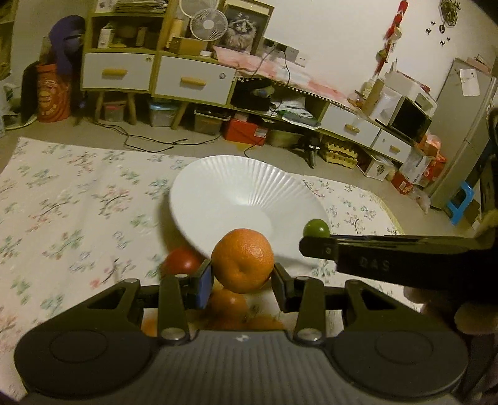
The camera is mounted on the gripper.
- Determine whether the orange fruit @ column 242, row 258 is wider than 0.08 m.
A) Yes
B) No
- B
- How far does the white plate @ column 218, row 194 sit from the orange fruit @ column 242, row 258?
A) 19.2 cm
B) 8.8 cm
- A
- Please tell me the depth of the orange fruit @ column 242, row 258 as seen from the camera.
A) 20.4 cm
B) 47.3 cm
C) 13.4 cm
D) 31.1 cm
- C
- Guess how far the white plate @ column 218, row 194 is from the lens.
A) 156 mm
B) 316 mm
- B
